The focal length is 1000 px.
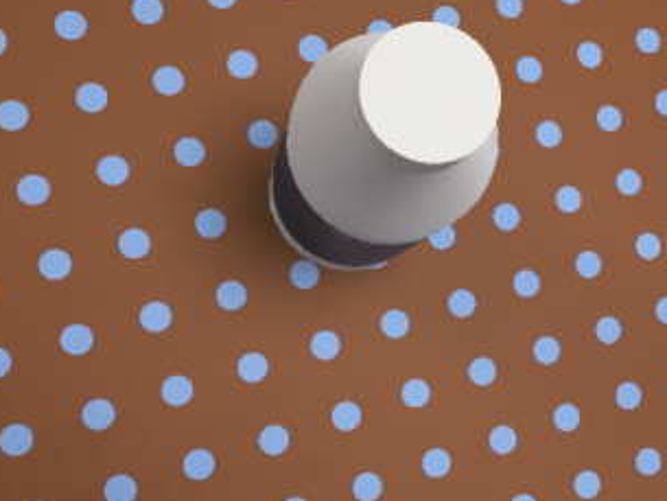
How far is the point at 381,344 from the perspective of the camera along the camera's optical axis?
0.331m

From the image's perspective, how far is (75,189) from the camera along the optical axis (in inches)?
12.79

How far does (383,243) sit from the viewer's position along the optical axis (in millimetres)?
255

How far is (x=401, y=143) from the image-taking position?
0.205 m

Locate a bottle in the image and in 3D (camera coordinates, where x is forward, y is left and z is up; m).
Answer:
(385, 145), at (0.205, -0.011, 0.021)

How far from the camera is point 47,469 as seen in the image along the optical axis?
0.315 meters

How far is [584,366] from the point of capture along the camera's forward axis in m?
0.338

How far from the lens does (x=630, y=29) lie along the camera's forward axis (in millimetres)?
353
